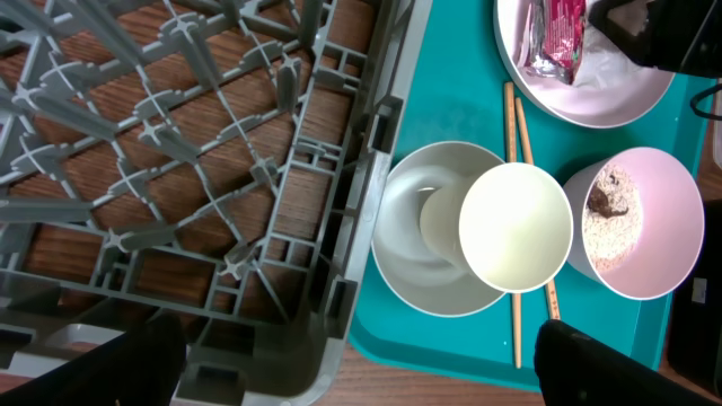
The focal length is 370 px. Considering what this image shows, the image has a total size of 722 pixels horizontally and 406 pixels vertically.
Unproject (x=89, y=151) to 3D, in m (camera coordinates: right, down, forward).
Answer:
(-0.184, -0.035, 0.244)

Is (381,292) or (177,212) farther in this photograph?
(381,292)

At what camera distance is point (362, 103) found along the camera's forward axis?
0.248 meters

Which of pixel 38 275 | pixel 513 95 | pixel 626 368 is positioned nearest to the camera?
pixel 626 368

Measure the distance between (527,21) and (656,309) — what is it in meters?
0.283

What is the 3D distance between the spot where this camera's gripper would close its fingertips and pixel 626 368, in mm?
57

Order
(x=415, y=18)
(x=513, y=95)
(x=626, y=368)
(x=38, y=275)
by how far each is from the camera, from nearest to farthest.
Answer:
(x=626, y=368)
(x=415, y=18)
(x=38, y=275)
(x=513, y=95)

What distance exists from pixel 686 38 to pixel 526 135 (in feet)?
0.375

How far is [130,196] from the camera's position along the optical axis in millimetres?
248

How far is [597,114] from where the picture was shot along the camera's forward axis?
325mm

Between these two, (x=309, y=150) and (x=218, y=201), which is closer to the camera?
(x=218, y=201)

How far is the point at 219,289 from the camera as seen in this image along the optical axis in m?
0.247

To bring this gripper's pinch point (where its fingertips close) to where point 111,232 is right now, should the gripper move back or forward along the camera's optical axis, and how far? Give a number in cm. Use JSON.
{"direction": "forward", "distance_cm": 6.9}

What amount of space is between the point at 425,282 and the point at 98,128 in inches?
9.55

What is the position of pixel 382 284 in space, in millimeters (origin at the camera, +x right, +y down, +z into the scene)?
(16, 63, 287)

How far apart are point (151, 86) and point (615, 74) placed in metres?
0.382

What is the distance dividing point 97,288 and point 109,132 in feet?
0.323

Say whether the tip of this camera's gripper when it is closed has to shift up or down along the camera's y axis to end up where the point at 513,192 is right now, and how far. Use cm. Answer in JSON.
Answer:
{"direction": "up", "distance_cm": 4.1}

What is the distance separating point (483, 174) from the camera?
0.207 metres

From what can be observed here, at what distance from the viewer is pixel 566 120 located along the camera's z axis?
307mm

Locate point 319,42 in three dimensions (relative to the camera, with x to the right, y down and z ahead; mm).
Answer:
(-30, -116, 261)

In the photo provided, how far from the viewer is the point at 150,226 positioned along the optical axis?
211mm

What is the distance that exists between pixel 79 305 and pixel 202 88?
0.530 feet

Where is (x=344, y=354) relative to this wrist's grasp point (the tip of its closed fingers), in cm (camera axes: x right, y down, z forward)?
(-1.3, 8.3, 18.7)

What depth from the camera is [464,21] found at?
11.95 inches

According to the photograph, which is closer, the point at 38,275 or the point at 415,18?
the point at 415,18

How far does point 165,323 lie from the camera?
3.41 inches
